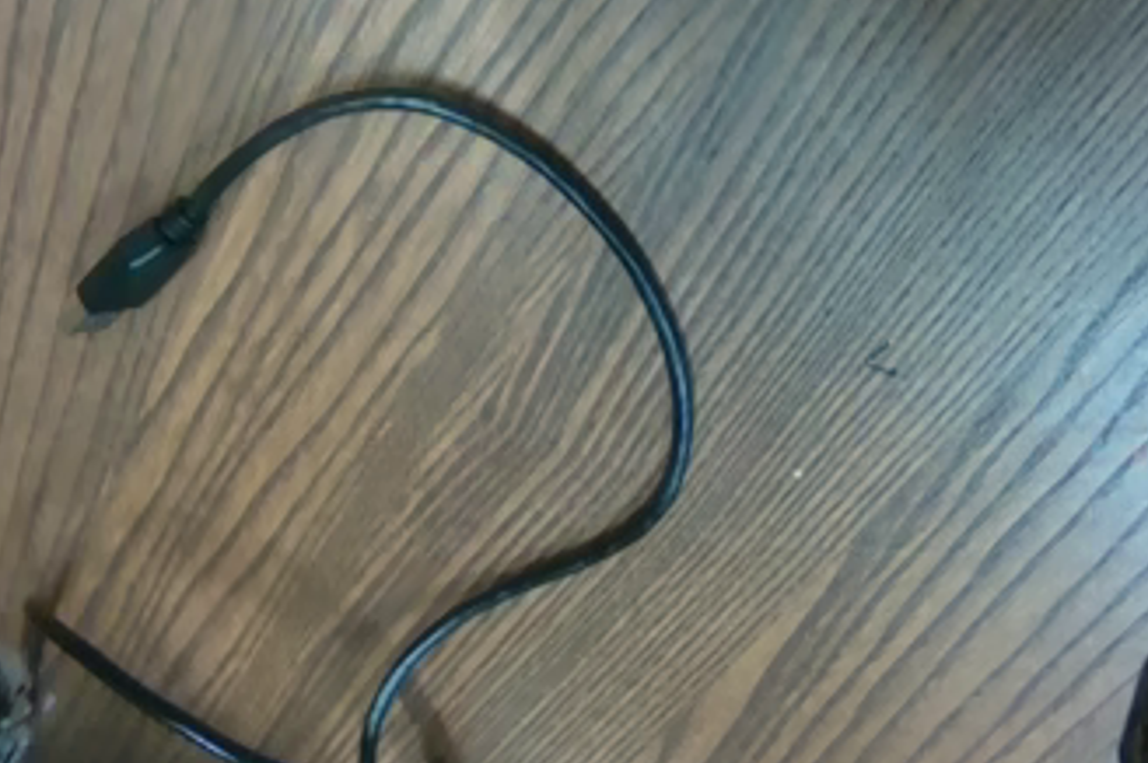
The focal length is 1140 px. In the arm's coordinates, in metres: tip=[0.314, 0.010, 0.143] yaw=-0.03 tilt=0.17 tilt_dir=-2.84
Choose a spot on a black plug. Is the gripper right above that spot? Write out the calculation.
Black plug: pixel (141, 260)
Where the gripper would land: (704, 108)
Gap right in the picture ≈ -0.131 m
Gap up in the picture ≈ -0.045 m
Picture right, in the arm's axes = (cos(yaw), sin(yaw)) = (cos(-0.03), sin(-0.03)) = (1.000, -0.030)
Picture up, in the arm's axes = (-sin(yaw), cos(yaw)) = (0.030, 1.000)
Move = gap right * picture right + gap up * picture up = -0.131 * (1.000, -0.030) + (-0.045) * (0.030, 1.000) = (-0.132, -0.041) m
New position = tip + move = (0.314, 0.010) + (-0.132, -0.041) = (0.182, -0.031) m
Length of the move = sqrt((-0.132)^2 + (-0.041)^2) = 0.138 m
Lined up (within 0.02 m)? 0.138 >= 0.02, so no
